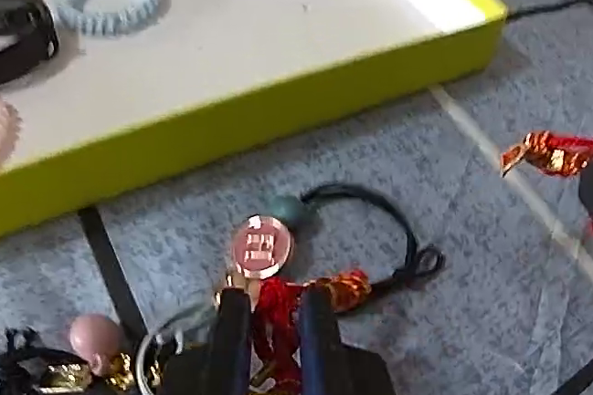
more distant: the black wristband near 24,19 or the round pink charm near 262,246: The black wristband.
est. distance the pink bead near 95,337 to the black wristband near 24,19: 0.16 m.
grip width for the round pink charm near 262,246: 0.02 m.
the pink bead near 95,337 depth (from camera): 0.15 m.
